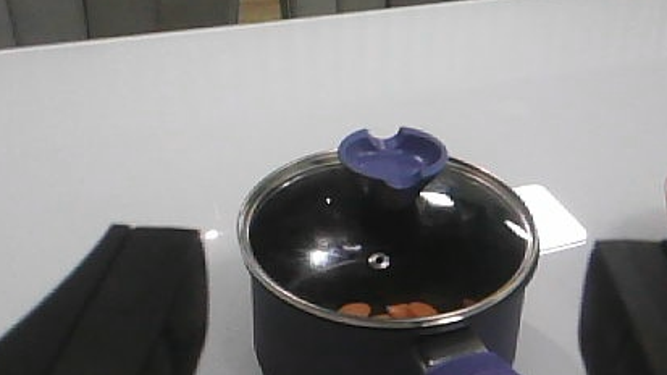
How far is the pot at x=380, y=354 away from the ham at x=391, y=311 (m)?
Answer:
0.022m or so.
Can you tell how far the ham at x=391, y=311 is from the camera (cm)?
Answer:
I'd estimate 40.0cm.
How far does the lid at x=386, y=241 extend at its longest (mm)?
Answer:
168mm or so.
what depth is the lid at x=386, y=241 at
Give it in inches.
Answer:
Roughly 17.1in.
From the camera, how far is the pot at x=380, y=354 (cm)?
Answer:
Estimated at 39.2cm.
